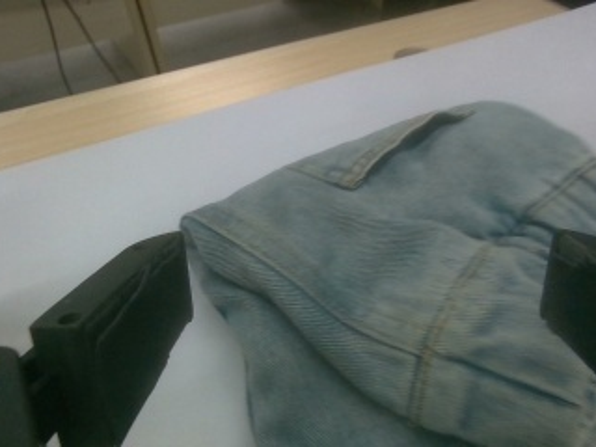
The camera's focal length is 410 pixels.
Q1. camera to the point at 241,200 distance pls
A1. 0.18 m or so.

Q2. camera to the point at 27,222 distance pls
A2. 0.23 m or so.

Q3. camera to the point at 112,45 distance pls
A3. 1.28 m or so.

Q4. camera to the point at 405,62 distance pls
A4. 0.33 m or so.

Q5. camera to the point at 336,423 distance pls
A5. 0.13 m or so.

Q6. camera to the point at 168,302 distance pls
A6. 0.09 m or so.

